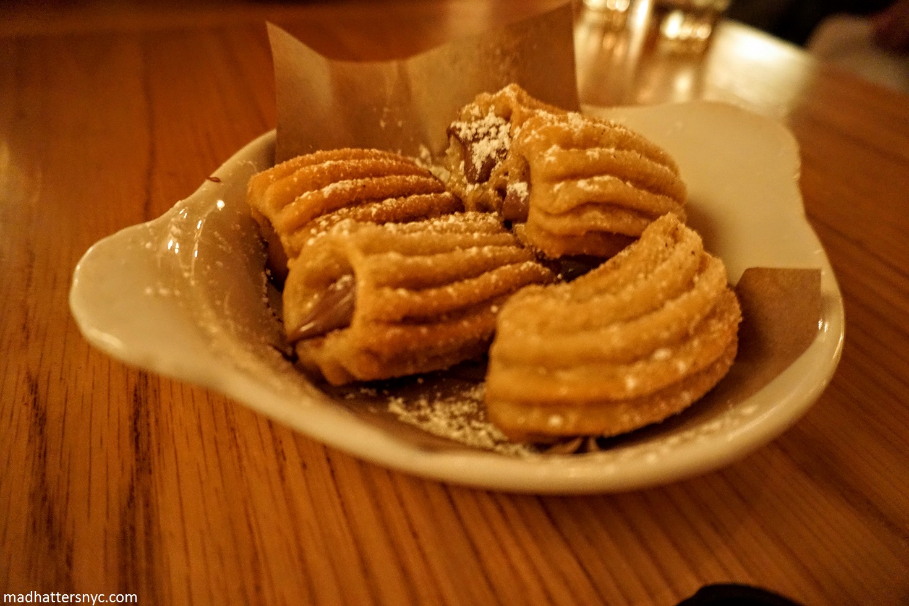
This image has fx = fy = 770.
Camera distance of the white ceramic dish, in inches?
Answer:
8.5
